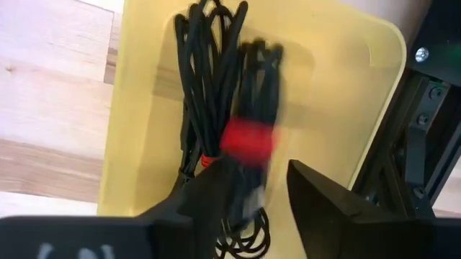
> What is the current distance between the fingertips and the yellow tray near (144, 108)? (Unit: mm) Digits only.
95
